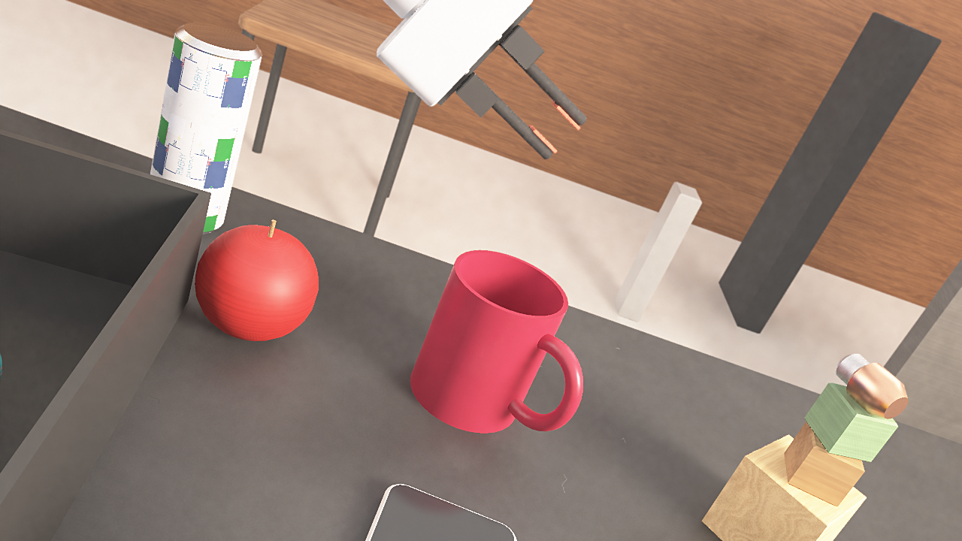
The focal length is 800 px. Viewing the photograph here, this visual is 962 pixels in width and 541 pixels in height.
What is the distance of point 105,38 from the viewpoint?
259.7 centimetres

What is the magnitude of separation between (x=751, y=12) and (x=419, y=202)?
1.335m

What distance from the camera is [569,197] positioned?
2.843m

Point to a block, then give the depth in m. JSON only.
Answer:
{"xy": [820, 468], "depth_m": 0.432}

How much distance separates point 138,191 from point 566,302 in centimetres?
25.0

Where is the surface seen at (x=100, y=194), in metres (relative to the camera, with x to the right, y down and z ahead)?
(-0.212, -0.042, 0.445)

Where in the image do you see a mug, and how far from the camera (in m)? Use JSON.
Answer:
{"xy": [494, 346], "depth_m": 0.443}

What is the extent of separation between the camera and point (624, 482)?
1.583ft

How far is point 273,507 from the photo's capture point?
374 millimetres

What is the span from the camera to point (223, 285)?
0.436 m

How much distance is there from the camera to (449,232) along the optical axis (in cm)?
225.0

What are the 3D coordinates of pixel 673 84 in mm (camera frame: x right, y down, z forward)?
(680, -659, 2828)

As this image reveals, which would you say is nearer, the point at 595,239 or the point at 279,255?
the point at 279,255

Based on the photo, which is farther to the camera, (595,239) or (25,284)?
(595,239)

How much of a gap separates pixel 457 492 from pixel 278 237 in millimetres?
174

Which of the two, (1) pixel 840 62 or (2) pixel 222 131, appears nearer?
(2) pixel 222 131

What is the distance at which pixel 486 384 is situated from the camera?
0.455 m

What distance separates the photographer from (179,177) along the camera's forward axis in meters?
0.521

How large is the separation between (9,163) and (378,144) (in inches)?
87.98
